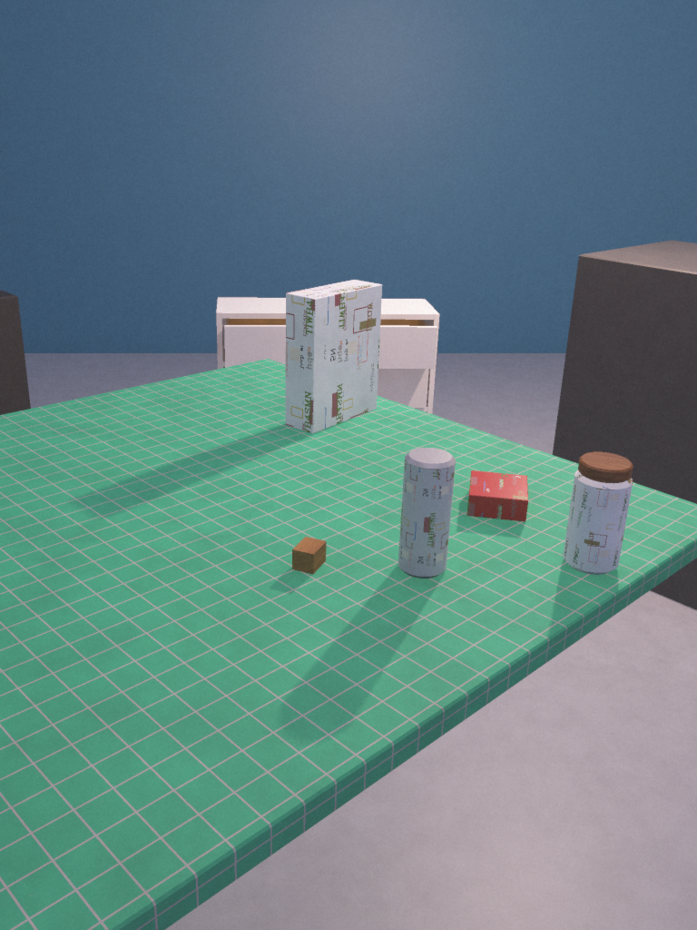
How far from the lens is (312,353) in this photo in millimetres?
1275

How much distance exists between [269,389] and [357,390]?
208 mm

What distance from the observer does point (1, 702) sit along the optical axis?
2.335ft

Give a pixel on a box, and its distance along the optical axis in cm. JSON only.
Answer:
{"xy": [498, 496], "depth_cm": 105.8}

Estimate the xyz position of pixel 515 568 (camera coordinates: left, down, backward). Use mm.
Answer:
(-185, 114, -952)

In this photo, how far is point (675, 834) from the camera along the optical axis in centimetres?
156.9

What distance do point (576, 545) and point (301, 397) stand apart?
532 mm

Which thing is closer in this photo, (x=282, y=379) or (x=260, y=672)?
(x=260, y=672)

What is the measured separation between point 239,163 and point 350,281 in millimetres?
3065

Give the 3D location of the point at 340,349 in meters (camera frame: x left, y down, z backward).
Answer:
(0.012, -0.178, -1.322)

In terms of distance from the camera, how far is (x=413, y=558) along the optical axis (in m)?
0.913

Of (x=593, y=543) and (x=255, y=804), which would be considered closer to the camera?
(x=255, y=804)

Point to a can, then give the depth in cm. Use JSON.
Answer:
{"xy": [426, 512], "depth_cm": 88.9}

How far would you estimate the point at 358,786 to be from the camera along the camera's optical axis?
2.181 ft

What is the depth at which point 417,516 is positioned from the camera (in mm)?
894

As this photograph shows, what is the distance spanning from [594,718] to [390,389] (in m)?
1.040

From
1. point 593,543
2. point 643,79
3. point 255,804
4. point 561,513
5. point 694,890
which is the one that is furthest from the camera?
point 643,79

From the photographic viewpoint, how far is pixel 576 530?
932 mm

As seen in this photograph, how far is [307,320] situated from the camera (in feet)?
4.143
